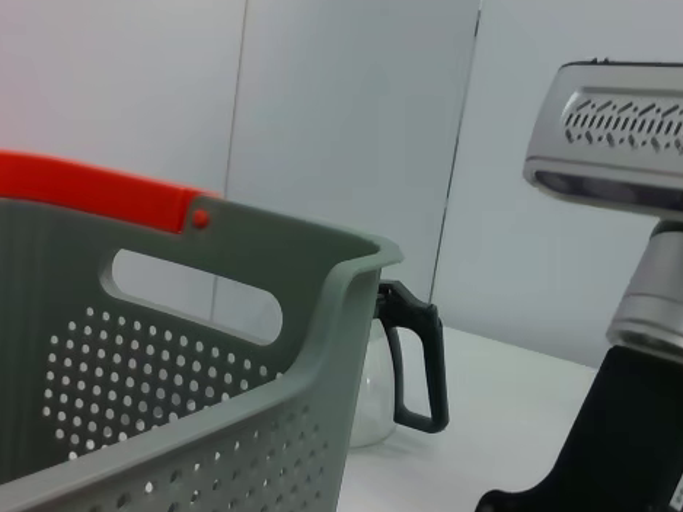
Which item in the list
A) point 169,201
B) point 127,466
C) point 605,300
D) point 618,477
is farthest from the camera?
point 605,300

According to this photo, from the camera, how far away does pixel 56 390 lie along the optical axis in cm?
46.9

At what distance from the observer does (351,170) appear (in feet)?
2.699

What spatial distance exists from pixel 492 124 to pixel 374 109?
193 mm

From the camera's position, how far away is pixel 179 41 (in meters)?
0.593

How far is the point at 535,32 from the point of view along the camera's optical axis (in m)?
0.937

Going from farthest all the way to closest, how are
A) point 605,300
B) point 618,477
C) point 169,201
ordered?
point 605,300 → point 169,201 → point 618,477

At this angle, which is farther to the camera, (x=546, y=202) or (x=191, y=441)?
(x=546, y=202)

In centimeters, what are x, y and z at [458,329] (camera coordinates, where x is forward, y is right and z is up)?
(102.6, 13.5, -8.5)

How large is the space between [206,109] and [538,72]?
444mm

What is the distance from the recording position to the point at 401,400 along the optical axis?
641 mm

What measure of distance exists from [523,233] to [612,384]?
0.643 metres

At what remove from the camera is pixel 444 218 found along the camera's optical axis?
1.013 metres

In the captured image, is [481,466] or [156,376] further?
[481,466]

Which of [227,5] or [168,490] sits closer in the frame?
[168,490]

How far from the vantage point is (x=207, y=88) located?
62.7cm

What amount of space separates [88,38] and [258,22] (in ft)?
0.539

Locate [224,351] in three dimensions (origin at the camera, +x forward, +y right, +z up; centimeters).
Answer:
(42.6, -5.6, -4.6)

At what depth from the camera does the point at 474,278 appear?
3.297 ft

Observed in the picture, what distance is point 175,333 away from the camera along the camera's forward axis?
1.442 feet

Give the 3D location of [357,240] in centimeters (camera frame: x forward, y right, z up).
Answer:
(37.6, 0.7, 0.7)

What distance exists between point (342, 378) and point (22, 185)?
22.7cm

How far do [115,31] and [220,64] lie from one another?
10.4 centimetres
